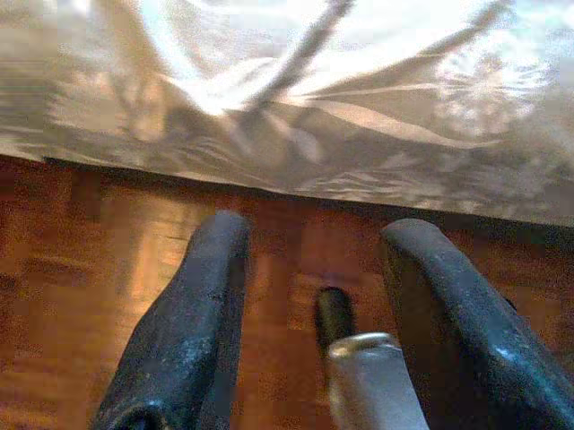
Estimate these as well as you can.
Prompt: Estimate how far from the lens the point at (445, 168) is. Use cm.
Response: Somewhere near 35.5 cm.

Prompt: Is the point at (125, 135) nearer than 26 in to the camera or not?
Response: yep

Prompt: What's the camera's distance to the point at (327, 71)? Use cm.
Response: About 26.6 cm.

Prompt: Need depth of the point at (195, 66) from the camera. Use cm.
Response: Looks like 26.2 cm.

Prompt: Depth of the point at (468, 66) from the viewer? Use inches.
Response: 10.4 in, roughly.

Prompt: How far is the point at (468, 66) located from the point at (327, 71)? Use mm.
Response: Best guess: 105 mm.

